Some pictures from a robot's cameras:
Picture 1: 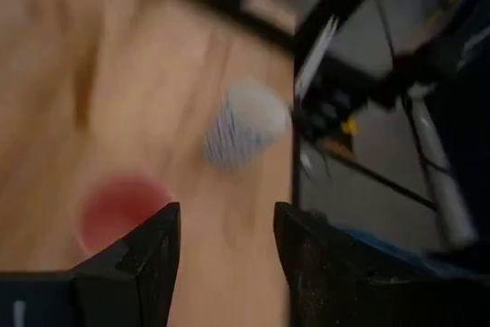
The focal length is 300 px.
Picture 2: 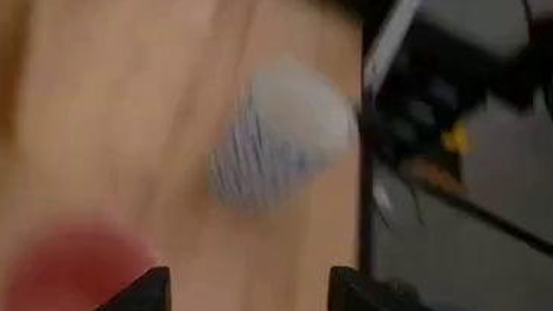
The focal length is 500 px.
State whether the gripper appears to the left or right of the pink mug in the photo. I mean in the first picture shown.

right

